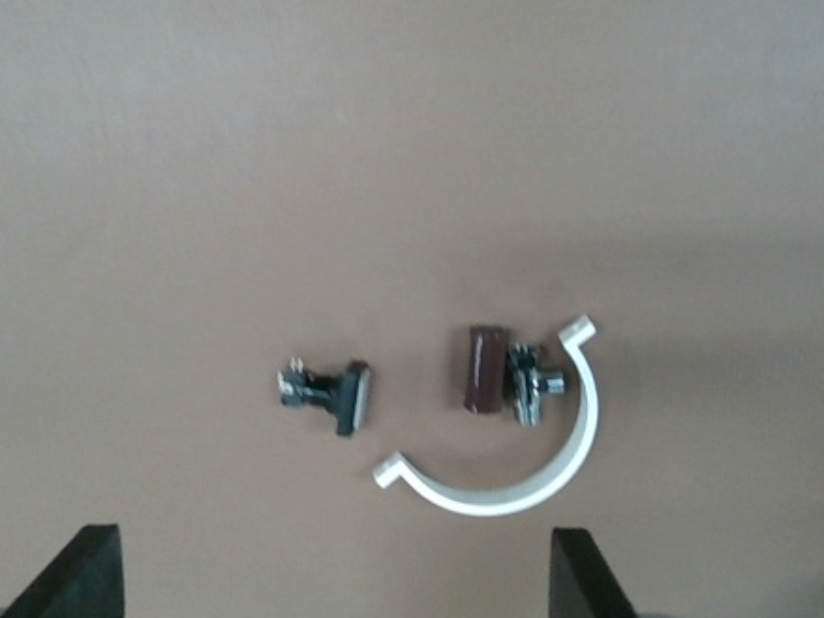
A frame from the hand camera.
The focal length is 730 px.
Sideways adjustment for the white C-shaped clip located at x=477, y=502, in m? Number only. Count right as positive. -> 0.083
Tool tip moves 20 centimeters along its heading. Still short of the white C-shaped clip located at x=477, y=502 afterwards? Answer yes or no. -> Yes
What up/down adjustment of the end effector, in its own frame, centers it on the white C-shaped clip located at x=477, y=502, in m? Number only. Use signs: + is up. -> -0.131
